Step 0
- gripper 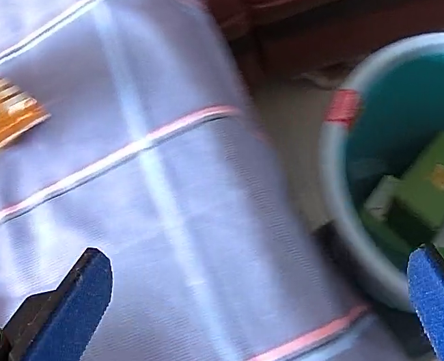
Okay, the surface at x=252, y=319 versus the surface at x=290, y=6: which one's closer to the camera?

the surface at x=252, y=319

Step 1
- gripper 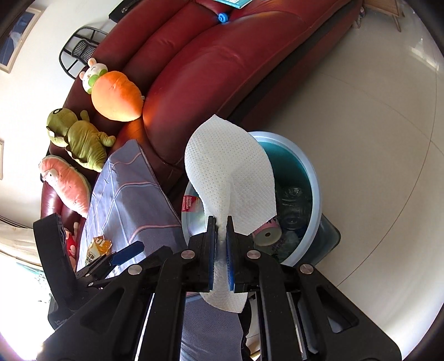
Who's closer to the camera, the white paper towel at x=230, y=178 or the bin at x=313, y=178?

the white paper towel

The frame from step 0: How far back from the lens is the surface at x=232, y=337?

0.208 m

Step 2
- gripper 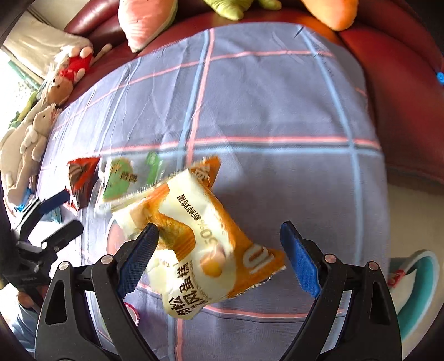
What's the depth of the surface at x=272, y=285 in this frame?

0.119 m

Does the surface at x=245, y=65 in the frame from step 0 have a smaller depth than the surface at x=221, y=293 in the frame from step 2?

no

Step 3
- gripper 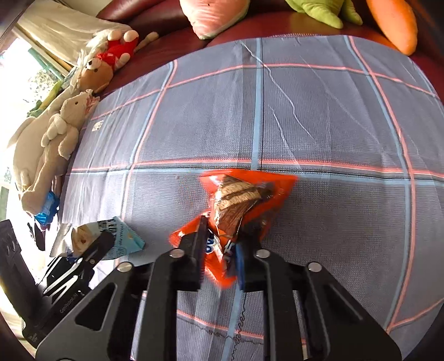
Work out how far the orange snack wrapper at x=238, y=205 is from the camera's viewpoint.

0.105 m

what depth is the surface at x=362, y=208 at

0.106 m

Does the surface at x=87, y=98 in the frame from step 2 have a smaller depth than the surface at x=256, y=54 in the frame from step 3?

no

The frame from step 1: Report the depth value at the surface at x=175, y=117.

0.488 m

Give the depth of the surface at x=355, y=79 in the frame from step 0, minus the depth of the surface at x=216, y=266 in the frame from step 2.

0.224 m

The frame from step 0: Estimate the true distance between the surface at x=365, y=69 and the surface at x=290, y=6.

0.224 m

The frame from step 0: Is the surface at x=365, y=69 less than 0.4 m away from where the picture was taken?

yes

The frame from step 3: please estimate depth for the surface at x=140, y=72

0.448 m

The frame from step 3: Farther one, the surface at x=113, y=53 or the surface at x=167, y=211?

the surface at x=113, y=53

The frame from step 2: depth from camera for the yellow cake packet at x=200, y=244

0.092 m

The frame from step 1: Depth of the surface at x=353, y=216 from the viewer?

0.449 m

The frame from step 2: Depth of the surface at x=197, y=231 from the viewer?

0.094 m

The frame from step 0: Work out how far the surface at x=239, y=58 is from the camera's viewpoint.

0.600 m

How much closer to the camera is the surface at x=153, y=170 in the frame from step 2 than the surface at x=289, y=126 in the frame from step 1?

0.521 m

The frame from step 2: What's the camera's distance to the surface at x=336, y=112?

0.140 m

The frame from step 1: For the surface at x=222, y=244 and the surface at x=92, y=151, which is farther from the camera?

the surface at x=92, y=151

